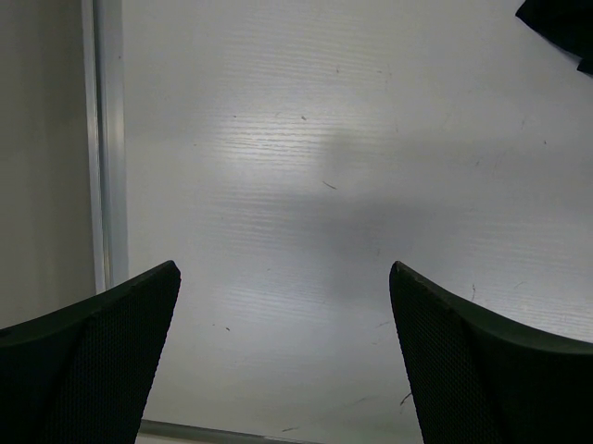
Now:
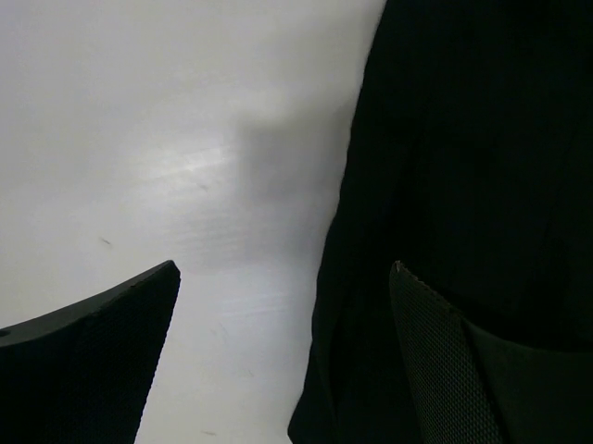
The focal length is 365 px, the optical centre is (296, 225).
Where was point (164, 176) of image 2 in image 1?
out of view
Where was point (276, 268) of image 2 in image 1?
[463, 20]
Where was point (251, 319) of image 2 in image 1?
[420, 68]
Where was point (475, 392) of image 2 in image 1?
on the gripper
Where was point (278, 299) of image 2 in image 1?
[453, 52]
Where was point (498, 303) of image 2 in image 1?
out of view
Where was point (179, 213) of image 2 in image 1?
out of view
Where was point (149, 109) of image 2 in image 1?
out of view
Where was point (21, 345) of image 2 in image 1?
on the gripper
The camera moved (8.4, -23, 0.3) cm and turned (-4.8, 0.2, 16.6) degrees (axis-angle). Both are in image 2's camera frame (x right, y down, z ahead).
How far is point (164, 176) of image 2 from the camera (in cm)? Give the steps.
In image 1: out of view, so can't triangulate
Depth ~ 23.1 cm
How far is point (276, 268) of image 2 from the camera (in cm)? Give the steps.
In image 1: (463, 20)
Lens distortion: small
With the camera's turn undone = (463, 20) rotated by (4.8, -0.2, -16.6) degrees = (397, -64)
Disparity in y = -64 - 268 = -332 px
Pixels from centre = -64 - 225 = -289 px
Depth = (focal length * move down - pixels from centre * move ahead) / disparity = (365 * (-23) - (-289) * 0.3) / (-332) = (-8395 - (-86.7)) / (-332) = -8308.3 / (-332) = 25.0 cm
